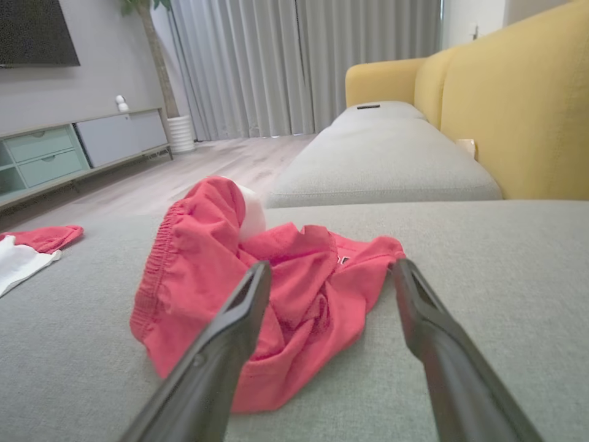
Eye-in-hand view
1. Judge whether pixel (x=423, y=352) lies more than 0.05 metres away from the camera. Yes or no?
Yes.
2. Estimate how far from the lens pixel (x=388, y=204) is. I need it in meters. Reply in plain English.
Estimated at 0.478 metres.
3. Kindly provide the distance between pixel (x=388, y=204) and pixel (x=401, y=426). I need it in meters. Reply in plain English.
Just about 0.359 metres.
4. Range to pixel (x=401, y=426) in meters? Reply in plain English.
Its depth is about 0.163 metres.
